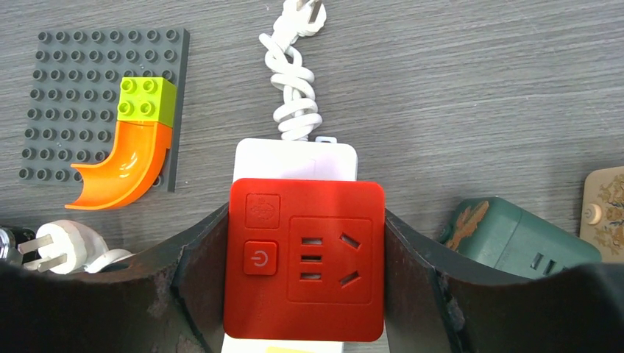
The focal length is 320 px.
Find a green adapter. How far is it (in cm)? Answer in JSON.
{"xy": [494, 232], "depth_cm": 15.8}
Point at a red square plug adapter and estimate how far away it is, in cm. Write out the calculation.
Position in the image: (304, 268)
Opposite edges: (226, 258), (384, 262)
Size in the image = sqrt((384 - 226)^2 + (262 - 258)^2) = 158 px
Physical size: about 6.0 cm
Distance = focal length * physical size / size in the image = 320 * 6.0 / 158 = 12.2 cm
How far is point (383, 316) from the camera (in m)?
0.124
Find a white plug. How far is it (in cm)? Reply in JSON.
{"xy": [70, 245], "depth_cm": 19.9}
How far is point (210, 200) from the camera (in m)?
0.238
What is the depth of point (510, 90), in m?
0.218
